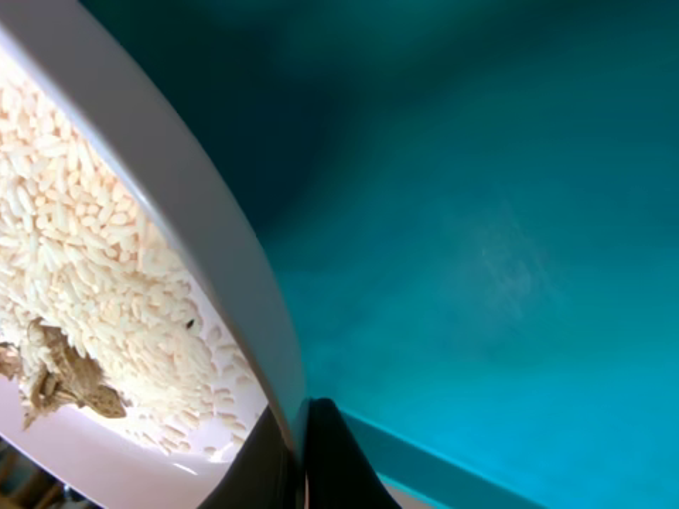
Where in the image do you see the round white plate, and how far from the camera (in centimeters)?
[231, 269], 6.8 centimeters

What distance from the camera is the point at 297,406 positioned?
3.04 inches

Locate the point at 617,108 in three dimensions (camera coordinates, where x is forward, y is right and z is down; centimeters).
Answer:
(10.4, 6.0, -3.2)

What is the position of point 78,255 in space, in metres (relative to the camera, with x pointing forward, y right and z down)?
(0.106, -0.063, 0.000)

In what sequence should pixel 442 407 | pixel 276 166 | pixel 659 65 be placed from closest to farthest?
pixel 659 65, pixel 276 166, pixel 442 407

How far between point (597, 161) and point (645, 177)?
1.0 cm

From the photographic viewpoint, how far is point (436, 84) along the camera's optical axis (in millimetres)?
115

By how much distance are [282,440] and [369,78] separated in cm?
9.1

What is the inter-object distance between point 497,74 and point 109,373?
0.133 metres

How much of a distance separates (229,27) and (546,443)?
0.173 meters

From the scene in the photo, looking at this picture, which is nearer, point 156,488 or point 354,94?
point 354,94

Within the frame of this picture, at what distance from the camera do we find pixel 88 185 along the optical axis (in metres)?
0.094

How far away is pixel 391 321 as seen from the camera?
16.6cm

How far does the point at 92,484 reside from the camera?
152mm

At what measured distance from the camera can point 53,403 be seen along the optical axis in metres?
0.144

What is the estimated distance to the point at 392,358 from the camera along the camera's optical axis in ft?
0.579

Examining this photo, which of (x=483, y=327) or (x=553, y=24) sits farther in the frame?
(x=483, y=327)

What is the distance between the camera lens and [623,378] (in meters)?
0.142

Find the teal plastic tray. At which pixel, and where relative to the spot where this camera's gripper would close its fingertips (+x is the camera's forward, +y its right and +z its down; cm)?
(528,283), offset (4.1, 6.2, -2.6)
